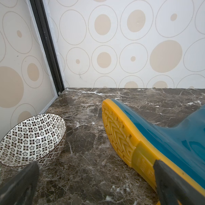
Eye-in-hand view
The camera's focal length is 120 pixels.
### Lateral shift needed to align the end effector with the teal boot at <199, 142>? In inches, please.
Around 6.5 in to the right.

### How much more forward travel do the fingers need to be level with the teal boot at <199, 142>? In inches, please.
Roughly 2.9 in ahead of the tips.

